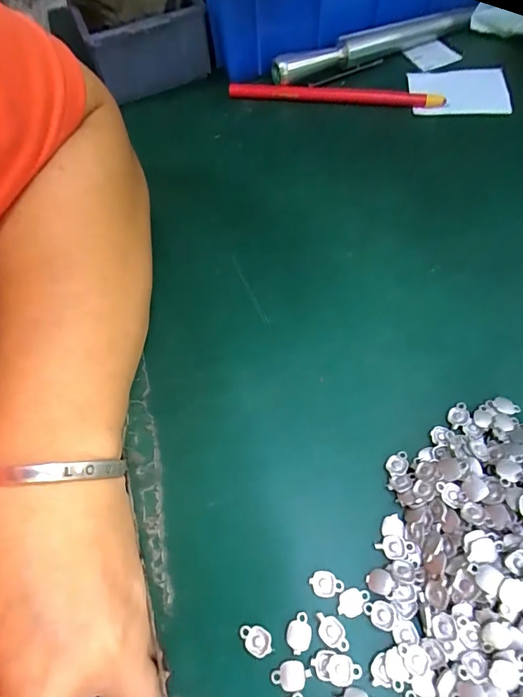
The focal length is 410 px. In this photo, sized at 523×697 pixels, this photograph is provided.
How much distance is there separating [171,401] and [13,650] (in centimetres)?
11.6

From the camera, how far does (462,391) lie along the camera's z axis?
0.698 ft

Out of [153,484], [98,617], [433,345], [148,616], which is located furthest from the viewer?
[433,345]

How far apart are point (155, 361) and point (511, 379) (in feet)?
0.63

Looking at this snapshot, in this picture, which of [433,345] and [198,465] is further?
[433,345]

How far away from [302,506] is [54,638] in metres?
0.11

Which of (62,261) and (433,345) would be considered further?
(433,345)

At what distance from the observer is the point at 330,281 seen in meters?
0.25

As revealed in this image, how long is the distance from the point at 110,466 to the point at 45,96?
0.567 feet

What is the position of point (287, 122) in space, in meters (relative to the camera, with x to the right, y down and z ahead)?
(0.020, -0.177, 0.322)

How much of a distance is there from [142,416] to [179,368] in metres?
0.03

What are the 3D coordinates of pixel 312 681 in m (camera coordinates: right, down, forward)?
(0.020, 0.132, 0.162)

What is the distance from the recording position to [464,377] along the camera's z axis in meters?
0.22

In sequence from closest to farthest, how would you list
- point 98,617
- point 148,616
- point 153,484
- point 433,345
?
point 98,617 → point 148,616 → point 153,484 → point 433,345

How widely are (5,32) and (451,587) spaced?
298mm

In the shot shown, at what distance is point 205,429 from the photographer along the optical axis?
214 millimetres

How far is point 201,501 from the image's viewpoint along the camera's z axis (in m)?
0.20

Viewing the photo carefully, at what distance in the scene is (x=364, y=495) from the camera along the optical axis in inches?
7.65

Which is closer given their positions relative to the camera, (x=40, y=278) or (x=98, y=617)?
(x=98, y=617)

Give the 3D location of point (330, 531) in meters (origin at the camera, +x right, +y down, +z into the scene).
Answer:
(0.032, 0.084, 0.188)

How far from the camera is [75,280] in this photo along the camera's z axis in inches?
7.49

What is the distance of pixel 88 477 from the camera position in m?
0.17

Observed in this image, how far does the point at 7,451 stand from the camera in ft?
0.53
